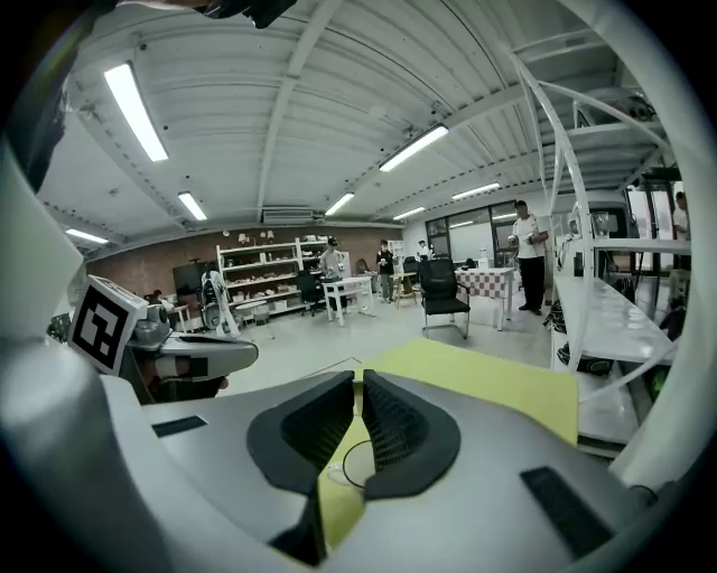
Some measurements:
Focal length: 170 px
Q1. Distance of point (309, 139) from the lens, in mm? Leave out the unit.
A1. 1802

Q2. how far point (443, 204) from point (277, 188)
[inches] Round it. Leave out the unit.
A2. 180

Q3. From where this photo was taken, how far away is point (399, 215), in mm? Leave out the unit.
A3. 5055

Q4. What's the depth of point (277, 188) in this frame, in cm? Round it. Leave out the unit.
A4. 292

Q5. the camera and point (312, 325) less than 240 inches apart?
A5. Yes.

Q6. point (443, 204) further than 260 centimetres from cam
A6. Yes.

